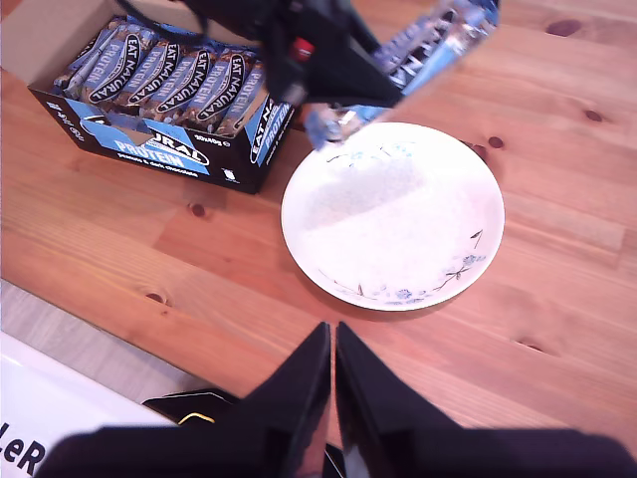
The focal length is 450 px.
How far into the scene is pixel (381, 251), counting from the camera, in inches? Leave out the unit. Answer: 16.1
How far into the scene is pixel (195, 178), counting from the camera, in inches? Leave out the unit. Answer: 18.7
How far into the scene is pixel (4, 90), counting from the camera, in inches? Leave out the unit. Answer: 22.9
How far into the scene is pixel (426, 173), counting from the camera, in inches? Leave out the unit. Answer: 17.3
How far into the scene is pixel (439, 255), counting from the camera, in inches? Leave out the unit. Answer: 15.8
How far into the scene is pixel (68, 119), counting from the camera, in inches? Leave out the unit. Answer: 18.2
